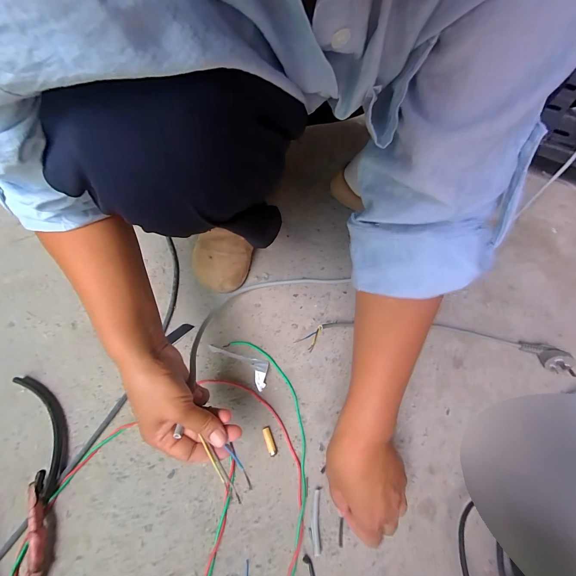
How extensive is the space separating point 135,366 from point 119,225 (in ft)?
0.517

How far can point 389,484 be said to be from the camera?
0.853 feet

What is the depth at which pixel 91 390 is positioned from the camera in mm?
392

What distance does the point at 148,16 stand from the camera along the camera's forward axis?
104mm

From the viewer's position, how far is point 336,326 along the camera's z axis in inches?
17.76

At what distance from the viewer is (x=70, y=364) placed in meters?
0.409

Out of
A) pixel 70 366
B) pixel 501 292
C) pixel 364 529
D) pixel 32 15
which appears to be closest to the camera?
pixel 32 15

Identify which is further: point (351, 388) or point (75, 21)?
point (351, 388)

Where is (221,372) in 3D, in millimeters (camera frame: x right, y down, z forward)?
(-98, 124, 411)

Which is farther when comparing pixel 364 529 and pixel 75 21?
pixel 364 529

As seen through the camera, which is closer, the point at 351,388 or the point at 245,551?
the point at 351,388

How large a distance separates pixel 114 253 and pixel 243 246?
0.213m

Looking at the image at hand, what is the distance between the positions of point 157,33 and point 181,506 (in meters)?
0.425

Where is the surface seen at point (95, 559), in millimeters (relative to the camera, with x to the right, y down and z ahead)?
(-210, 297, 304)

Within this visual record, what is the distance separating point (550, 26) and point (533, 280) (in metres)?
0.507

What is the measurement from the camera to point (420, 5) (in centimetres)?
14.7

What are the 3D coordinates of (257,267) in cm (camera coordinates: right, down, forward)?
(-5.5, -3.8, 50.6)

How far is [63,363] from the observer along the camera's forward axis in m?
0.409

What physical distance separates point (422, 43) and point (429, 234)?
0.388 ft

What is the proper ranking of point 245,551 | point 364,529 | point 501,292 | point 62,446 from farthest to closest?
point 501,292 → point 62,446 → point 245,551 → point 364,529

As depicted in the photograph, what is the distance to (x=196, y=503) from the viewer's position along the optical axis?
33.0cm

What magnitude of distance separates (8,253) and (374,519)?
0.699 m

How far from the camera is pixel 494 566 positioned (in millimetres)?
306
